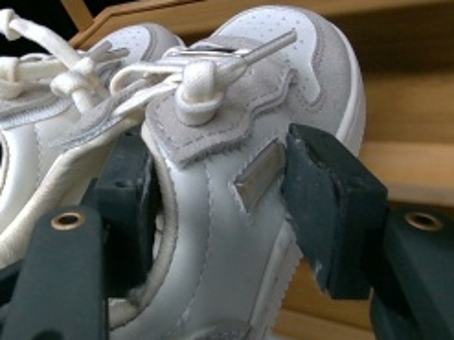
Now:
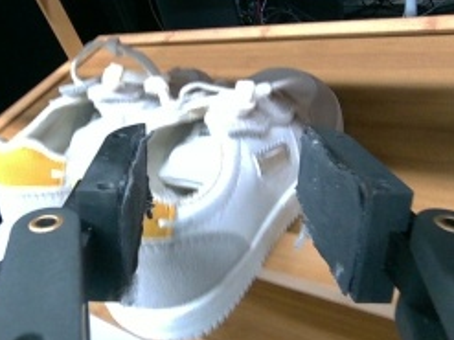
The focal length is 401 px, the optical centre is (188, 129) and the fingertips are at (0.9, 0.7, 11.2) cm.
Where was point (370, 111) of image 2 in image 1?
[412, 25]
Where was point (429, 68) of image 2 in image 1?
out of view
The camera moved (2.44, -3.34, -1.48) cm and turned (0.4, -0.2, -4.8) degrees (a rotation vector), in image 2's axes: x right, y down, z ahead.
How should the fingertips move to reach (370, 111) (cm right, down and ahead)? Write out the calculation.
Match in image 1: (412, 25)
Lens distortion: small
Without the rotation = (412, 25) rotated by (-0.4, 0.2, 4.8) degrees = (421, 47)
Parallax in y = 47 - 111 = -64 px
Pixels from centre = 47 - 129 = -82 px
Depth = (focal length * move down - pixels from centre * move ahead) / parallax = (401 * (-3.34) - (-82) * (-1.48)) / (-64) = (-1339.34 - 121.36) / (-64) = -1460.7 / (-64) = 22.8 cm
Right of the camera = (x - centre x) * depth / focal length = (370 - 188) * 22.8 / 401 = 10.3 cm
Down from the camera = (y - centre y) * depth / focal length = (111 - 129) * 22.8 / 401 = -1.0 cm
Offset = (right, down, depth) - fingertips = (10.3, -1.0, 22.8) - (0.9, 0.7, 11.2) = (9.4, -1.7, 11.6) cm
Between the fingers? no
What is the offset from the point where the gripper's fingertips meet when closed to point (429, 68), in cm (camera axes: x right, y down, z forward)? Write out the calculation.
Match in image 1: out of view, so can't triangulate
Depth: about 24.5 cm
Right of the camera = (x - centre x) * depth / focal length = (429 - 188) * 24.5 / 401 = 14.7 cm
Down from the camera = (y - centre y) * depth / focal length = (68 - 129) * 24.5 / 401 = -3.7 cm
Offset = (right, down, depth) - fingertips = (14.7, -3.7, 24.5) - (0.9, 0.7, 11.2) = (13.8, -4.4, 13.3) cm
Between the fingers? no
